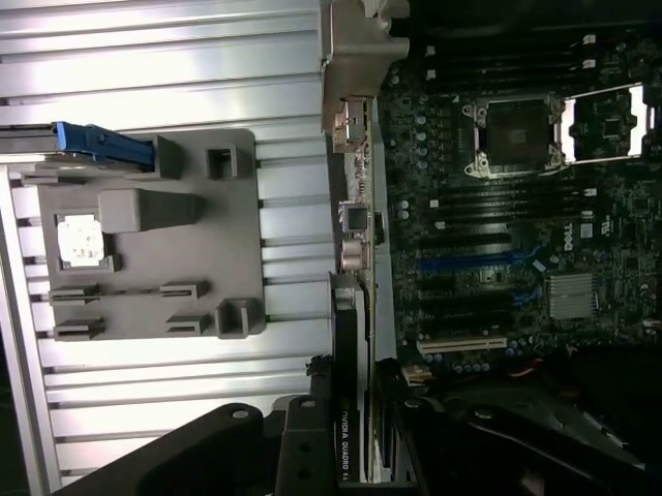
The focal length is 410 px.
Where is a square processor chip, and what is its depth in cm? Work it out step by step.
Location: (518, 129)
Edges: (486, 132), (550, 132)
Span in pixels = 550 - 486 = 64 px
Physical span ~ 6.1 cm
Depth = focal length * physical span / span in pixels = 410 * 6.1 / 64 = 39.1 cm
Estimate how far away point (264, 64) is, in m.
0.394
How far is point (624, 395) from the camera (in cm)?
31.7
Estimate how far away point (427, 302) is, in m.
0.406
